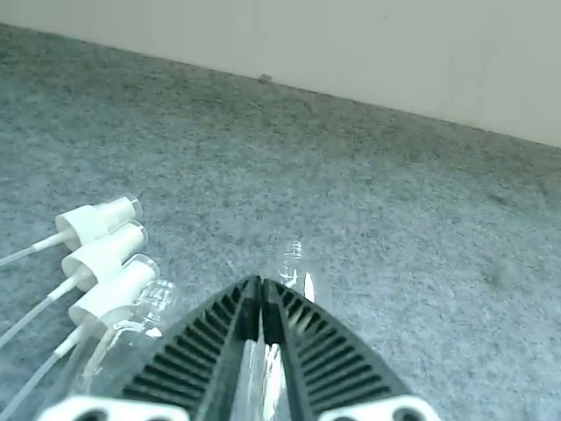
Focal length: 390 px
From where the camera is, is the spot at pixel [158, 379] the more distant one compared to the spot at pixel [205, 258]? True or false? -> False.
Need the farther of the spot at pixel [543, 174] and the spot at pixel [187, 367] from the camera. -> The spot at pixel [543, 174].
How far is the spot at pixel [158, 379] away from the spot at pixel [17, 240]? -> ~178 mm.
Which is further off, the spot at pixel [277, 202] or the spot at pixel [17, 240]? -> The spot at pixel [277, 202].
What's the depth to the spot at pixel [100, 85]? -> ~335 mm.
